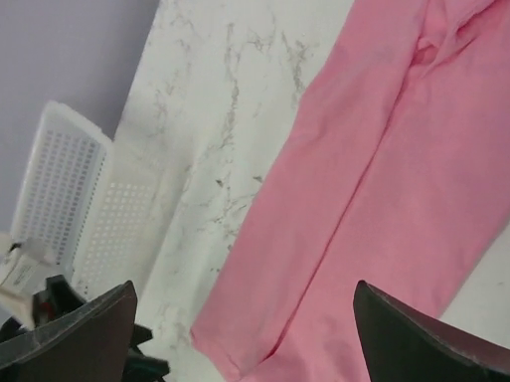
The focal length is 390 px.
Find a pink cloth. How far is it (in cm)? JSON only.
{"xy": [432, 118], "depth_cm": 33.7}
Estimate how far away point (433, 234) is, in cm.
32.8
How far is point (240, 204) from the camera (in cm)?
47.5
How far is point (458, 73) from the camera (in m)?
0.326
